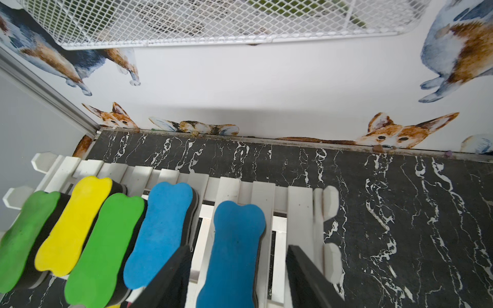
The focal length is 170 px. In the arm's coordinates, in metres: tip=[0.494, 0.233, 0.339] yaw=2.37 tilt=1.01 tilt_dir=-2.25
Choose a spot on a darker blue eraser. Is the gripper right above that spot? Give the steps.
Darker blue eraser: at (234, 248)
Where the gripper would land: (251, 258)
Offset right in the image ≈ -0.012 m
Offset up in the image ≈ 0.005 m
Image right, in the arm's axes = (cos(yaw), sin(yaw)) = (cos(2.37), sin(2.37)) = (-0.717, 0.697)
Image up, in the arm's axes = (-sin(yaw), cos(yaw)) = (-0.697, -0.717)
Move = offset right * image right + offset up * image up = -0.012 * (-0.717, 0.697) + 0.005 * (-0.697, -0.717) = (0.005, -0.012) m
Target = tip + move = (0.494, 0.233) + (0.005, -0.012) = (0.499, 0.221) m
Distance to move = sqrt(0.005^2 + (-0.012)^2) = 0.013 m
Lined up (within 0.02 m)? 0.013 < 0.02, so yes
